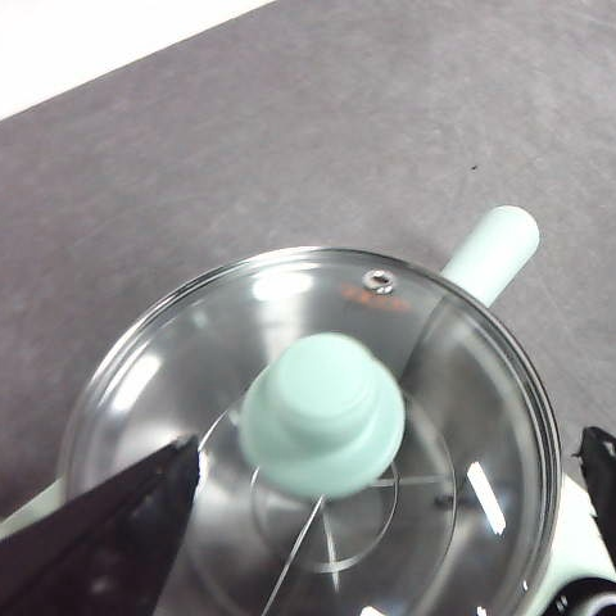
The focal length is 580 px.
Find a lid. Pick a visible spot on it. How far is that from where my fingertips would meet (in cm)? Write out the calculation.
Where the fingertips would meet: at (396, 448), depth ≈ 12.3 cm
Lid: at (449, 359), depth ≈ 22.6 cm
Forward = object depth - fingertip depth = 22.6 - 12.3 = 10.3 cm
Right of the fingertips ≈ 2.1 cm
Down from the fingertips ≈ -1.0 cm
Straight-line distance = √(forward² + right² + down²) = √(10.3² + 2.1² + (-1.0)²) = 10.6 cm
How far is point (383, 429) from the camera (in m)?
0.176
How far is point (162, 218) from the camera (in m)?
0.423
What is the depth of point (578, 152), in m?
0.508
